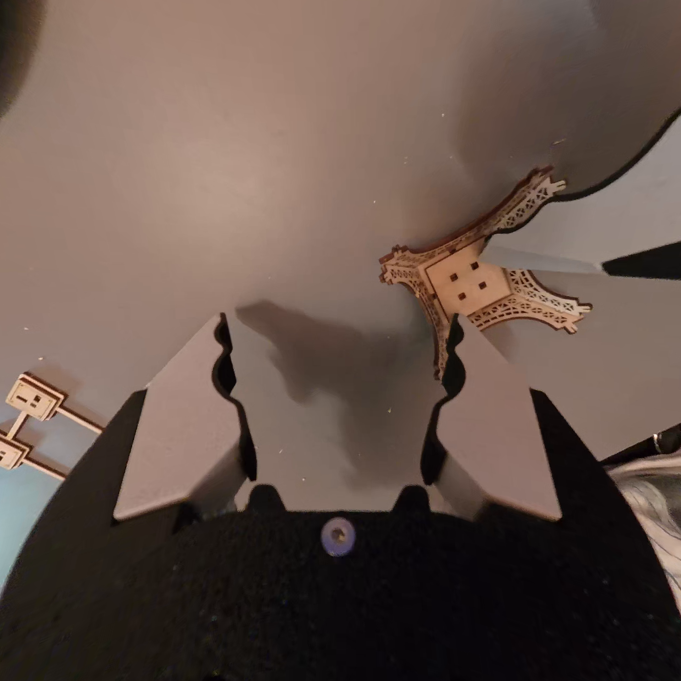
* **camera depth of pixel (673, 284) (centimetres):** 15.2
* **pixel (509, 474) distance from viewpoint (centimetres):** 6.4
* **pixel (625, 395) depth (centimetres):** 18.1
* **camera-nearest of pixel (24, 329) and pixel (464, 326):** pixel (464, 326)
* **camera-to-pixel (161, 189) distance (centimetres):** 13.3
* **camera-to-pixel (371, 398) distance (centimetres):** 18.2
